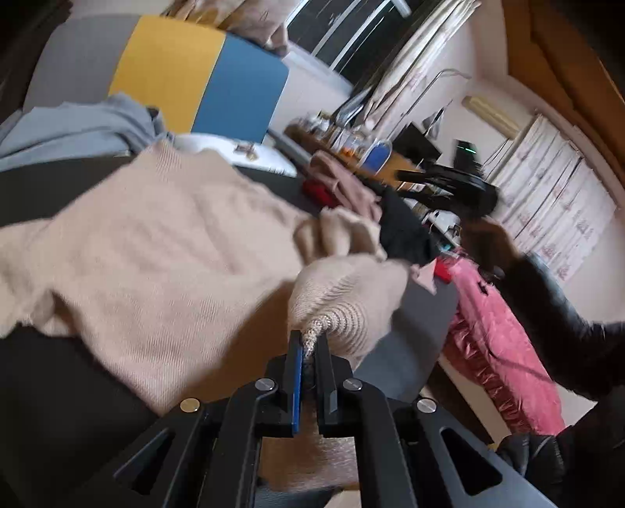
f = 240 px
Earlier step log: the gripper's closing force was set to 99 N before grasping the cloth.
How far does the beige sweater at column 156, row 250 sit from the surface at column 379, row 147, in centimetres?

206.2

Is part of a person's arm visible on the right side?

Yes, an arm in a dark sleeve is visible on the right.

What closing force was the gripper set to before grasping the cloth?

99 N

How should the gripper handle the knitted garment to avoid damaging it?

Grip a fold gently without snagging the knit.

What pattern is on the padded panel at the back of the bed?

It has wide stripes of grey, yellow and blue.

Tell me how much more distant the beige sweater at column 156, row 250 is than the surface at column 140, row 392. Use centimetres.

8.9

please estimate depth for the surface at column 463, row 183
Use centimetres.

28.0

